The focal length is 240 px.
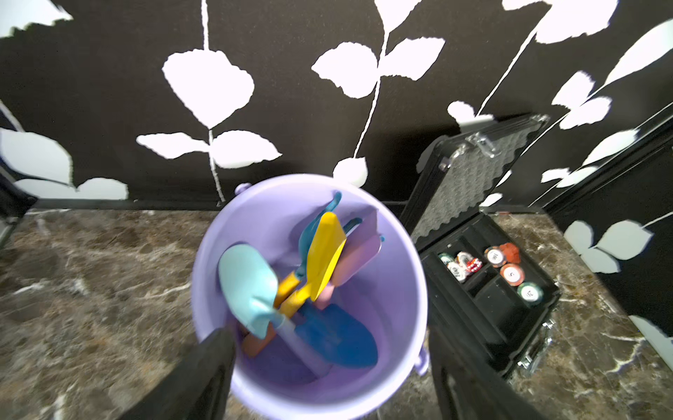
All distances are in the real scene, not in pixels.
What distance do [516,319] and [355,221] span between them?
38.6cm

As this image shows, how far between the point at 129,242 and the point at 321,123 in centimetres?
33.6

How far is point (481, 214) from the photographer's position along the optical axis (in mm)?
534

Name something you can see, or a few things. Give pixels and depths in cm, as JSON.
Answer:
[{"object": "teal scoop", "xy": [247, 284], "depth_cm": 23.3}, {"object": "blue spade", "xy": [339, 338], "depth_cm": 24.2}, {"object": "purple bucket", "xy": [198, 287], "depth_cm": 18.0}, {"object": "yellow trowel", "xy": [323, 250], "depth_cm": 25.6}, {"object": "purple spade", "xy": [360, 250], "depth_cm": 23.2}]

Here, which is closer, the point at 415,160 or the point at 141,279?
the point at 141,279

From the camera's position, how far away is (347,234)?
0.274 m

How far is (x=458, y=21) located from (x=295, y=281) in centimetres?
36.5

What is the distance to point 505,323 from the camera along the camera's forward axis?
1.372 feet

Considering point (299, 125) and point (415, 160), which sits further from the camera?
point (415, 160)

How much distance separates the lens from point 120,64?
0.263 meters

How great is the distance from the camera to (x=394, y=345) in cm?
21.5

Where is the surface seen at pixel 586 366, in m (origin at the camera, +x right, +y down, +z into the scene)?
(0.457, 0.273, 0.420)

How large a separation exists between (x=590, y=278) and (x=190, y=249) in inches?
33.82

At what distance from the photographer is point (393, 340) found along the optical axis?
224mm

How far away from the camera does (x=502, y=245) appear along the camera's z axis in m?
0.516

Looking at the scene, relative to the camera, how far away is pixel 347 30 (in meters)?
0.280

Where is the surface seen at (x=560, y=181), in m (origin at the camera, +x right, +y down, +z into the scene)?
(0.608, -0.056, 0.621)

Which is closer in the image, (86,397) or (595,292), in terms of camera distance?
(86,397)
